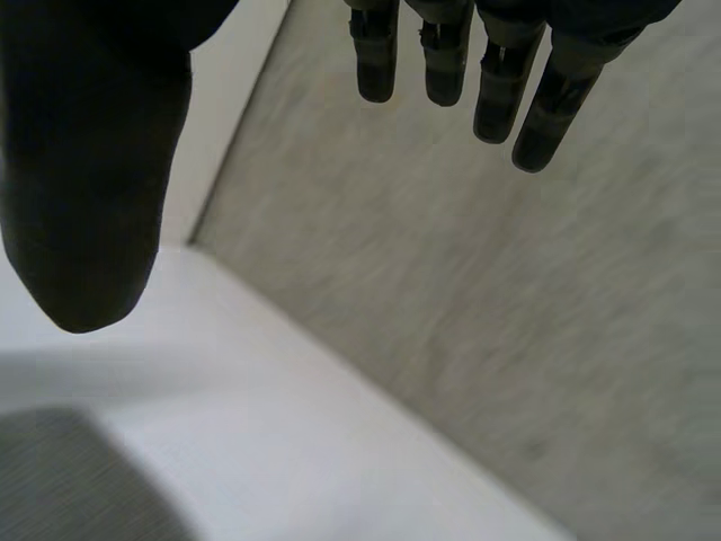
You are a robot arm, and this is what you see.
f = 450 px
<question>Find the depth of the surface at (356,210). In centimeters, please.</question>
<answer>Approx. 77.9 cm</answer>
<question>Does the surface at (371,126) fall at a range of less than 38 cm from the camera? Write 1 for yes and 0 for no.</question>
<answer>0</answer>
<question>Distance of the surface at (557,304) from the lens? In centimeters, please.</question>
<answer>Approx. 60.0 cm</answer>
<question>At what distance from the camera does the surface at (296,237) appear? In centimeters, please.</question>
<answer>Approx. 84.2 cm</answer>
<question>What's the depth of the surface at (514,180) in this frame? In centimeters, please.</question>
<answer>Approx. 64.3 cm</answer>
<question>Find the distance between the surface at (640,286) and the camera. In centimeters, please.</question>
<answer>Approx. 55.2 cm</answer>
<question>The surface at (450,393) from the surface at (356,210), distance? In centimeters, please.</question>
<answer>Approx. 34.1 cm</answer>
<question>the depth at the surface at (450,393)? In centimeters, please.</question>
<answer>Approx. 66.5 cm</answer>
